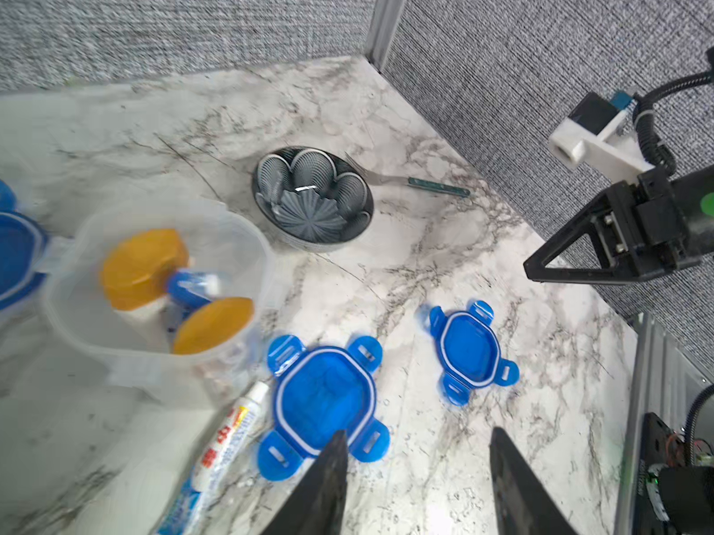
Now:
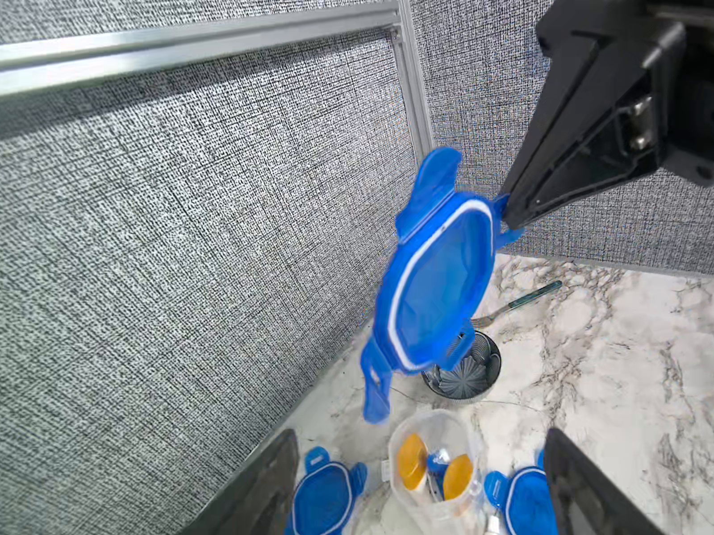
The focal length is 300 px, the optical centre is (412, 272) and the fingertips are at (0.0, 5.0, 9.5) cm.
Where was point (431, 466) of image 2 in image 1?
[175, 290]
